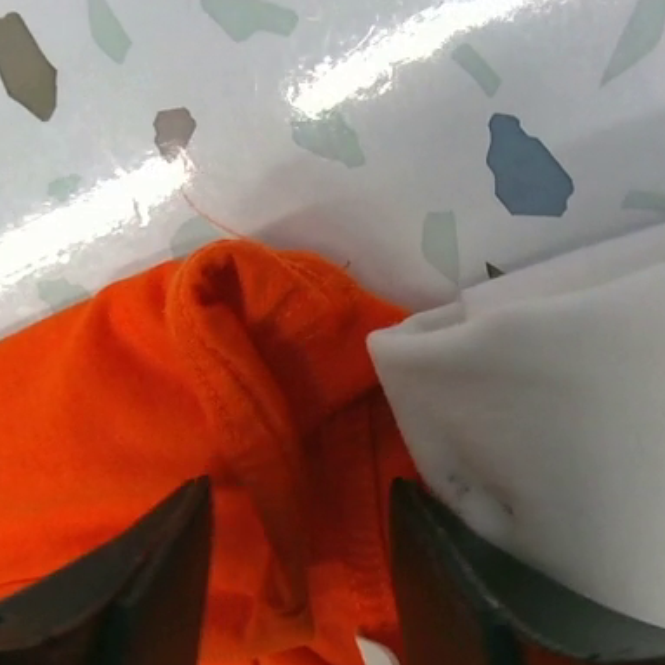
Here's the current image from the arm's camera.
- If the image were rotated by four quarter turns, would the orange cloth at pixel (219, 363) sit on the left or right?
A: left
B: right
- A
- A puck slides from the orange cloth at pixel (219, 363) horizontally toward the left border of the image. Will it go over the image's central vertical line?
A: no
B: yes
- A
